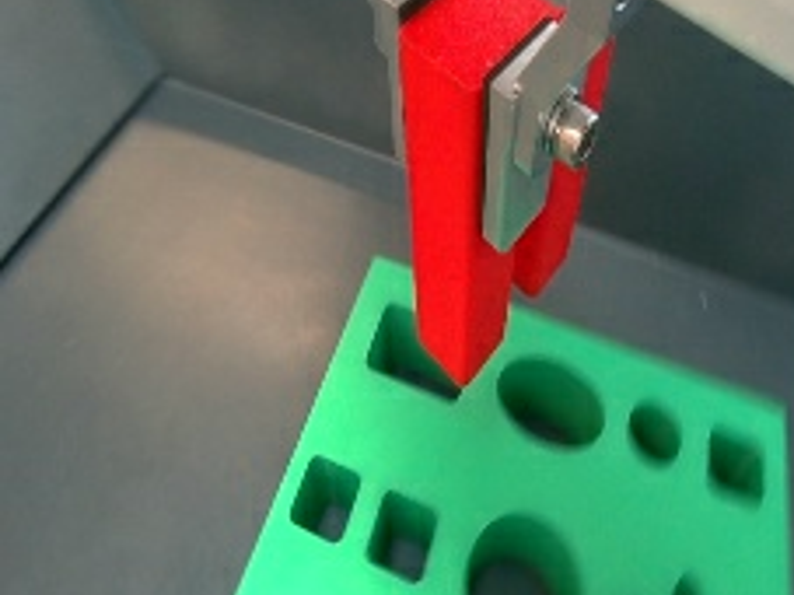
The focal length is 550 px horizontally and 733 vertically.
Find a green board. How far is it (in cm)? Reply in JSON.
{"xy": [638, 505], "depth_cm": 25.5}
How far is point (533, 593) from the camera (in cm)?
28.2
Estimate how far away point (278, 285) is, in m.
0.374
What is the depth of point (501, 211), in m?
0.130
